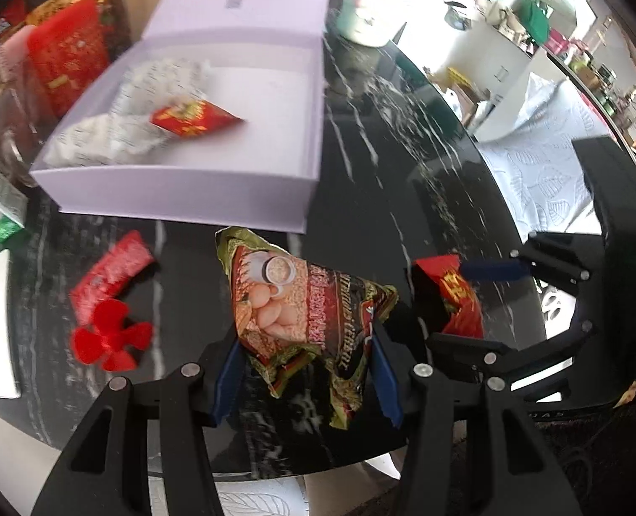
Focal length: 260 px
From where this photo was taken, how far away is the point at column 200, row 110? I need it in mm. ~166 mm.
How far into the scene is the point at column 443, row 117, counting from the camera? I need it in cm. ~28.8 cm.
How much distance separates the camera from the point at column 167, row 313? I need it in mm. ~142 mm.
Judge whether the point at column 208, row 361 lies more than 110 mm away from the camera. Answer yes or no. No.
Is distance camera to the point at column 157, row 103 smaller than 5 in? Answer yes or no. No.
